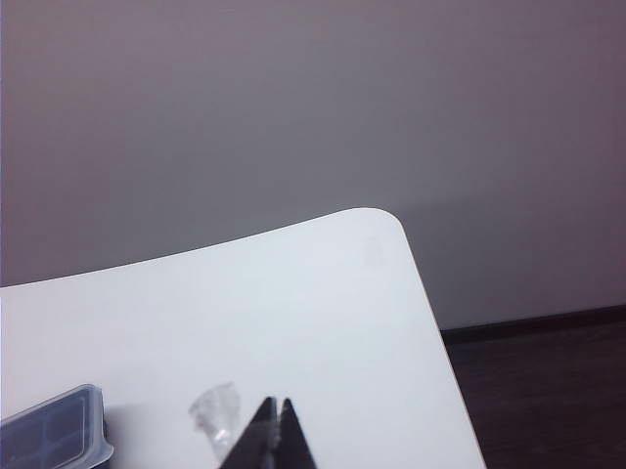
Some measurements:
Depth-wise, along the approach, the thin frosted plastic lid lies in front of the fingers by 0.117m.
Getting the TCP in line with the thin frosted plastic lid takes 0.167m to the left and 0.187m down.
